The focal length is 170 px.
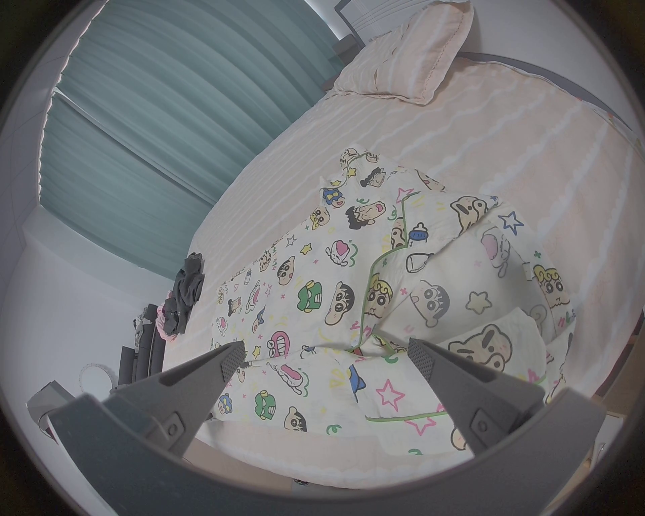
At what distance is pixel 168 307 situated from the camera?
60.2 cm

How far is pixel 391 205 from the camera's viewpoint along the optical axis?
8.80 inches

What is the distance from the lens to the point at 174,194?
1301mm

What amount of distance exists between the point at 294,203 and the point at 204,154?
4.623 feet

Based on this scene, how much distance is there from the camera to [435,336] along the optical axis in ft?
0.43

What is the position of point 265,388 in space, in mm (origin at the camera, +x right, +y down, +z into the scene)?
(-83, 192, 214)

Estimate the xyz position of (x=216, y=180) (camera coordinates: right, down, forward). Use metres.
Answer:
(-0.965, -0.710, 1.361)

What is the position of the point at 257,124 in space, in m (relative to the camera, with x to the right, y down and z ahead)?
(-0.507, -1.052, 1.117)

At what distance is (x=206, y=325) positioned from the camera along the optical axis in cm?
45.1

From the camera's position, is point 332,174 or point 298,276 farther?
point 332,174

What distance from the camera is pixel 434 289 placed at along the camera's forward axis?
0.15m

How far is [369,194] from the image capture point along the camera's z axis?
0.26 metres

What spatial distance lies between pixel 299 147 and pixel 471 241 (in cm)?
64.3

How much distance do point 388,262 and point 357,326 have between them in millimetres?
75

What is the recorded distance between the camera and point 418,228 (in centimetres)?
15.1

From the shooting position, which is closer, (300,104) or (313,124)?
(313,124)

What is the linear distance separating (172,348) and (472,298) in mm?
1117

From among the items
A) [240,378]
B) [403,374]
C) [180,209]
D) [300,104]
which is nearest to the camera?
[403,374]

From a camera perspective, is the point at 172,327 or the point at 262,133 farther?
the point at 262,133

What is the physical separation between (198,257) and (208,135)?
1.05m

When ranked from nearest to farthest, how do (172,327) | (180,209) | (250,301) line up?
(250,301) < (172,327) < (180,209)

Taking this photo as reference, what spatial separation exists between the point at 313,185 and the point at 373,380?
0.38 metres

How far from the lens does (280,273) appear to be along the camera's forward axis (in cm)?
31.5
